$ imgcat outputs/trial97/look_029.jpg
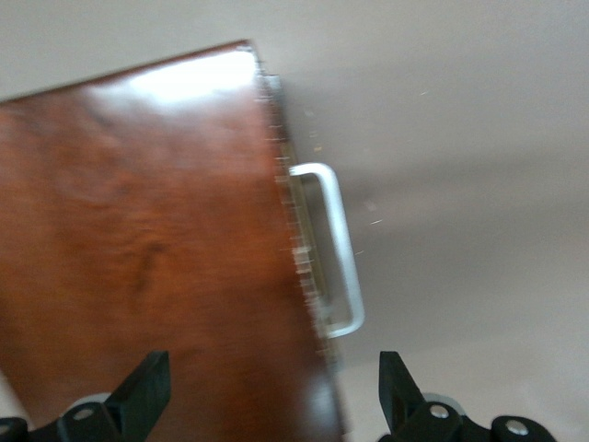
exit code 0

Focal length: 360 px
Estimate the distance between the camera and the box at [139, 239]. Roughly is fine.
25 cm
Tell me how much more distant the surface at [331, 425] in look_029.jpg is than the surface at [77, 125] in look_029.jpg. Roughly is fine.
8 cm
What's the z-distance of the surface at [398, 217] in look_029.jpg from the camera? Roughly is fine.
47 cm
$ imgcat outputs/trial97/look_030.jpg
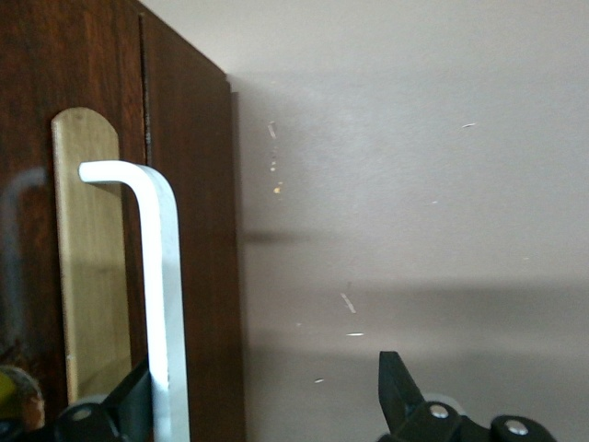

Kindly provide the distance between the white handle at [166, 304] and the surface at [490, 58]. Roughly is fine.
24 cm
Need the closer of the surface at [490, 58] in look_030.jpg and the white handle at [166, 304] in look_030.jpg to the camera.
the white handle at [166, 304] in look_030.jpg
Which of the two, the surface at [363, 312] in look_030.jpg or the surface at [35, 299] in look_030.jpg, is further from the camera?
the surface at [363, 312] in look_030.jpg
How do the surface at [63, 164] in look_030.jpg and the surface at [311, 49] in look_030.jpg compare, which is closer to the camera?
the surface at [63, 164] in look_030.jpg
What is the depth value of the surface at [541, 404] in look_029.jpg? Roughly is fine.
57 cm
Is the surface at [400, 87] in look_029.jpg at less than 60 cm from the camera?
yes
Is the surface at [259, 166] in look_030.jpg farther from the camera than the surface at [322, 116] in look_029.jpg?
no
